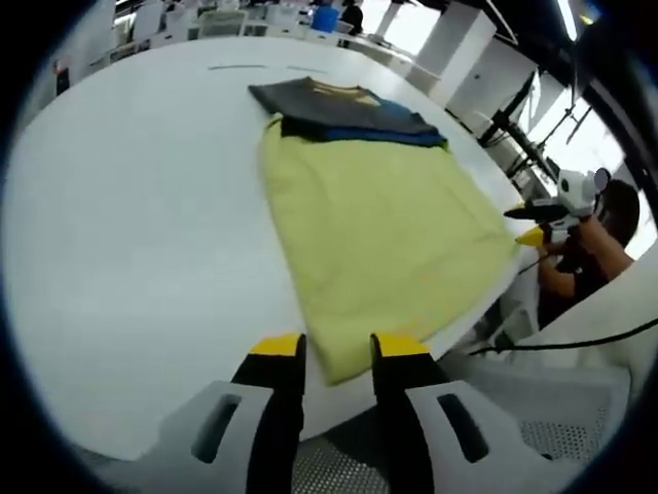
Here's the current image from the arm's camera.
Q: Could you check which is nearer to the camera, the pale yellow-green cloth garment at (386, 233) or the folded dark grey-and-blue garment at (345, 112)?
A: The pale yellow-green cloth garment, by the look of it.
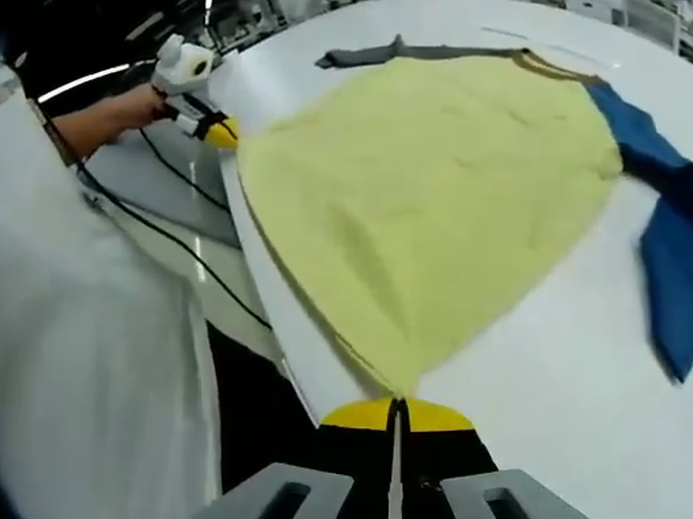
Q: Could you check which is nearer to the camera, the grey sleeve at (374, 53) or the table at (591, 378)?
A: The table, by the look of it.
